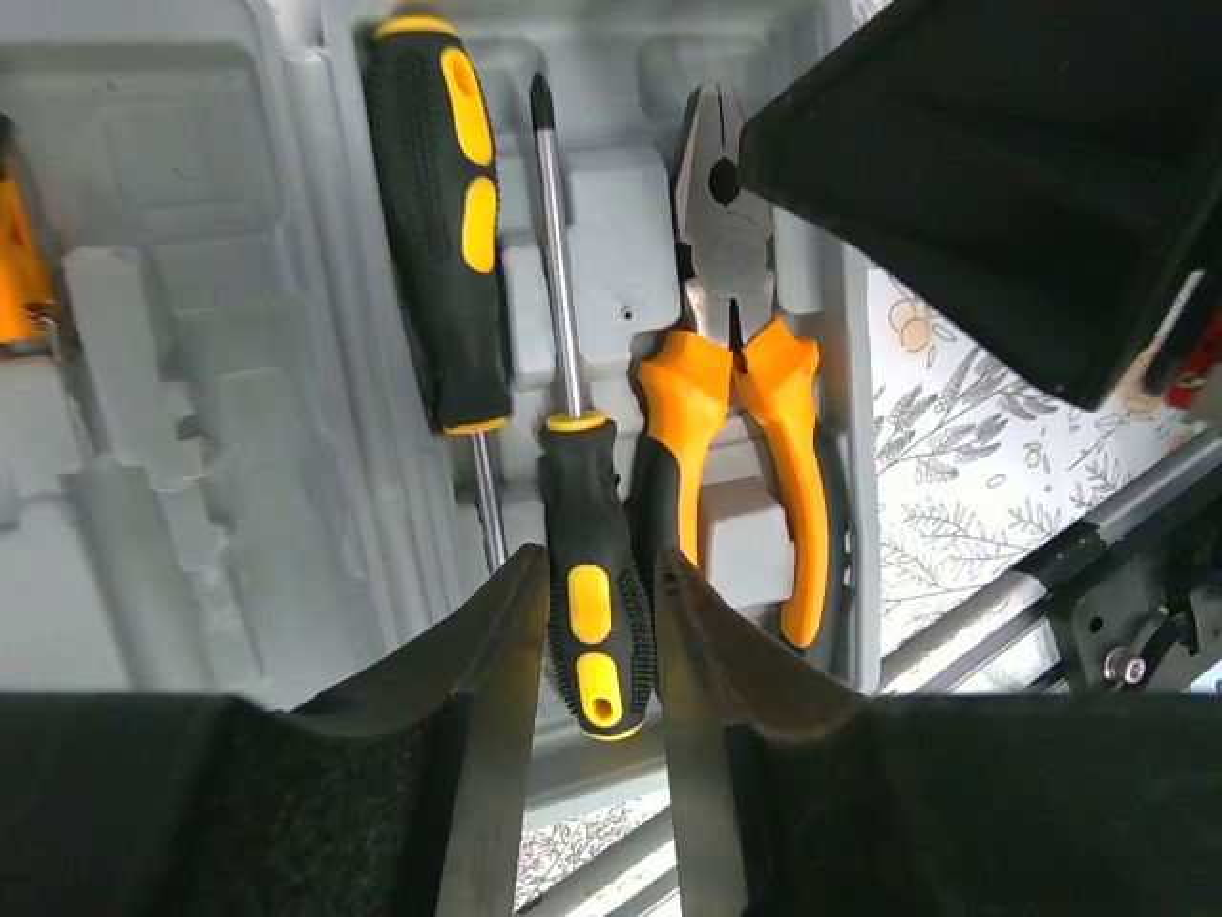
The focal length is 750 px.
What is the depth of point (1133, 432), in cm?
26.2
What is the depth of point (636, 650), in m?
0.182
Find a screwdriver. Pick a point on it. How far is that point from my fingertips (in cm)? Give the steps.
Where the fingertips would meet: at (596, 561), depth ≈ 14.9 cm
Screwdriver: at (430, 128), depth ≈ 14.5 cm
Ahead = object depth - fingertip depth = 14.5 - 14.9 = -0.4 cm
Right of the fingertips ≈ -3.2 cm
Down from the fingertips ≈ -8.5 cm
Straight-line distance = √(ahead² + right² + down²) = √((-0.4)² + (-3.2)² + (-8.5)²) = 9.1 cm
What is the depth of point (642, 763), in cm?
20.1
